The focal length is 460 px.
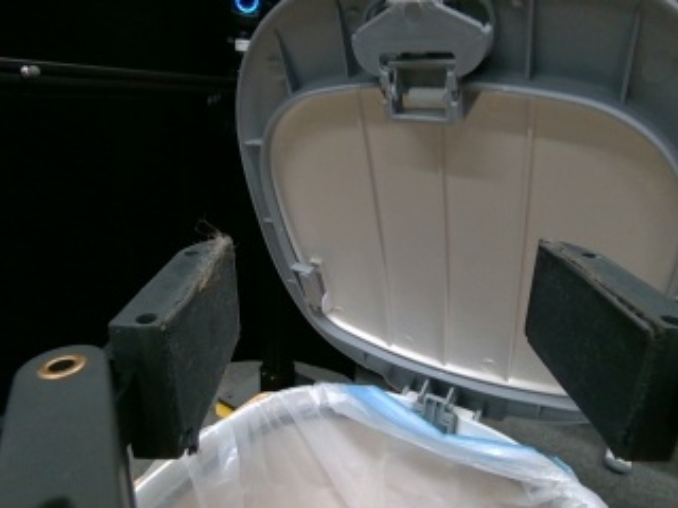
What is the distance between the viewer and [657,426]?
0.230 ft

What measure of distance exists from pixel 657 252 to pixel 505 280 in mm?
58

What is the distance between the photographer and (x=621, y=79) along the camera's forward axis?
130mm

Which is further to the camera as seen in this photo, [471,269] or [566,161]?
[471,269]

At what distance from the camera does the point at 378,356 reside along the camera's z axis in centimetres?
26.0

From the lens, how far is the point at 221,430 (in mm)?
233

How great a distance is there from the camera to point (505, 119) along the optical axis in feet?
0.51

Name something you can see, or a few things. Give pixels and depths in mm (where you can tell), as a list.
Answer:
- clear bag (363, 445)
- raised grey lid (498, 178): 170 mm

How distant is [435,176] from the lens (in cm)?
18.4

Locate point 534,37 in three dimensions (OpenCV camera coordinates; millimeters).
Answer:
(58, -64, 134)

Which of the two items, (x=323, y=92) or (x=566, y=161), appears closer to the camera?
(x=566, y=161)

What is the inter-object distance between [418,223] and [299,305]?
0.10 meters

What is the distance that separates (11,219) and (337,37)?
0.81m

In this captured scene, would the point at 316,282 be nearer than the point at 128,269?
Yes

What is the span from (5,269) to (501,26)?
0.88 meters

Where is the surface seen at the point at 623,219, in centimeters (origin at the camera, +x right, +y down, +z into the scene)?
(9.6, -1.2, 15.3)

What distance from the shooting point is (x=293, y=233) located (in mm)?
244

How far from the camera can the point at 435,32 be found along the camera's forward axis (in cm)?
13.6
